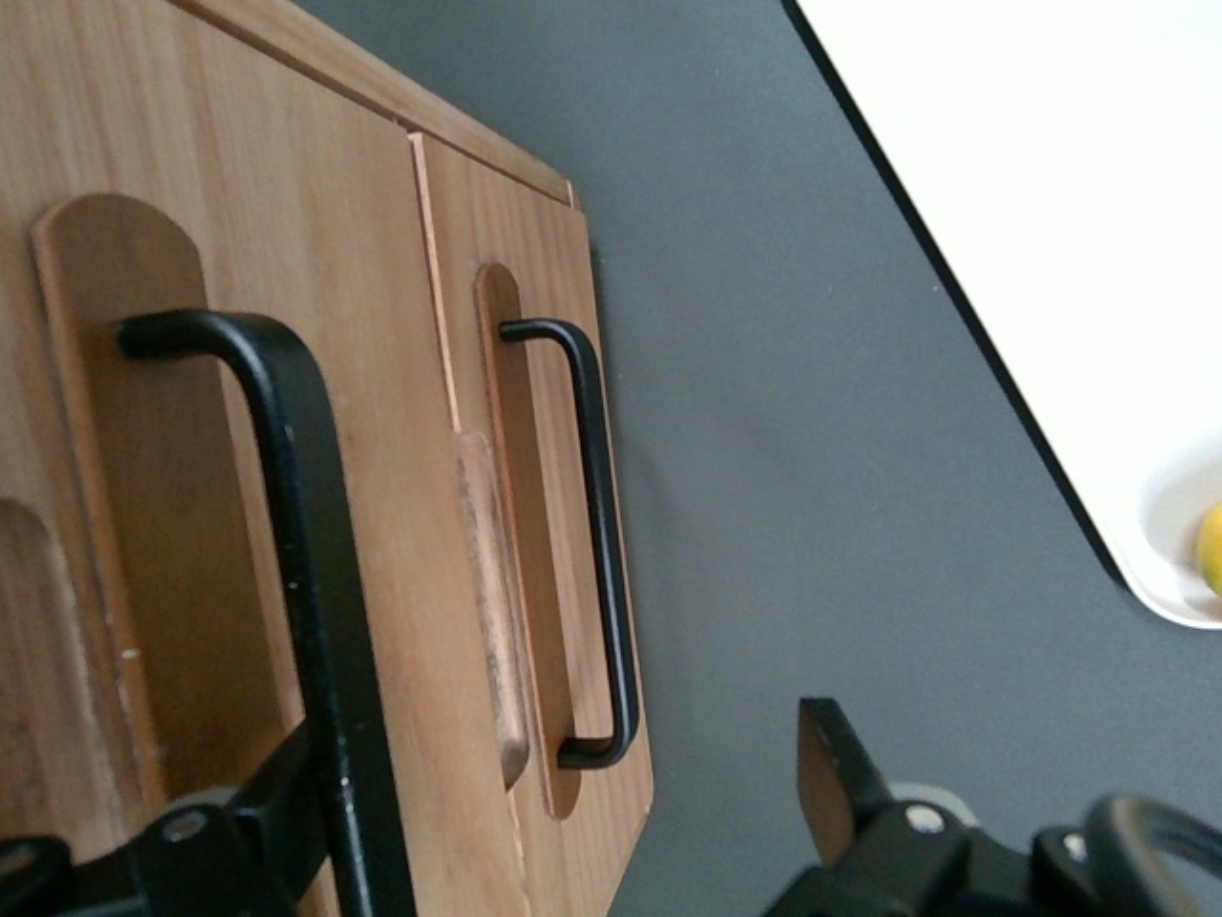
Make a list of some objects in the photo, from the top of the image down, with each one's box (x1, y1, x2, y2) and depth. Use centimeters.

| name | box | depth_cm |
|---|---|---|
| wooden cabinet | [0, 0, 651, 915] | 18.1 |
| white tray | [798, 0, 1222, 629] | 31.1 |

